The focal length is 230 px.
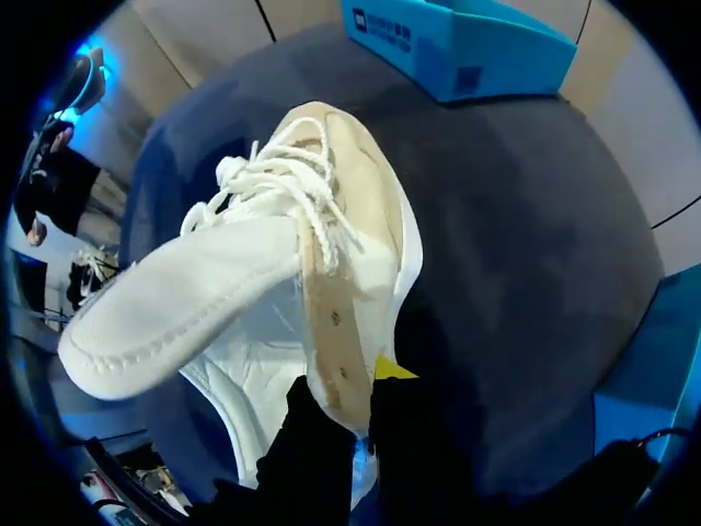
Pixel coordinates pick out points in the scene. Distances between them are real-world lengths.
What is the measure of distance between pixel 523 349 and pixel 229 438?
32.1 cm

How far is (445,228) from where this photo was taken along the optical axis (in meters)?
0.200

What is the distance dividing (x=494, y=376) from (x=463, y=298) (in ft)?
0.256

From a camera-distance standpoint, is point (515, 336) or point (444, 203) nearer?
point (515, 336)

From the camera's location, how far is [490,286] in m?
0.184

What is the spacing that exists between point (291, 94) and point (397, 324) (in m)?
0.366

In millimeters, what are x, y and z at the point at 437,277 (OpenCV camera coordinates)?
(61, 7, 191)

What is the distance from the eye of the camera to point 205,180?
0.837 ft

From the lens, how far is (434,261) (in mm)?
195

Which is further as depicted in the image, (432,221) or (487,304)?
(432,221)

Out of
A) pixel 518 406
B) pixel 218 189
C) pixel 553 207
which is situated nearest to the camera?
pixel 518 406

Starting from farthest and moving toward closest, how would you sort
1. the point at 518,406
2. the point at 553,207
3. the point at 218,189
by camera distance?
the point at 218,189 > the point at 553,207 > the point at 518,406

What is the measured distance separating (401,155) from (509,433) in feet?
1.009

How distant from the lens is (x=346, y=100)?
25.5 centimetres

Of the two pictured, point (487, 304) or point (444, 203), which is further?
point (444, 203)

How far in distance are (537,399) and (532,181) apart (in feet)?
0.770

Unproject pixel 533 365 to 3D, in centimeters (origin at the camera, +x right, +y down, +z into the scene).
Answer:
(15.8, 9.0, 16.1)

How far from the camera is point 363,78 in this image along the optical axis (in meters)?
0.267

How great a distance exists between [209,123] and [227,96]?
0.285 ft

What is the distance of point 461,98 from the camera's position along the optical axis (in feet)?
0.750

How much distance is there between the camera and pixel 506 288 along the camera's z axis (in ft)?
0.594

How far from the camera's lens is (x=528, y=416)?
5.85 inches

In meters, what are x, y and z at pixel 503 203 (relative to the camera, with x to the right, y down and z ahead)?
(0.140, -0.068, 0.199)
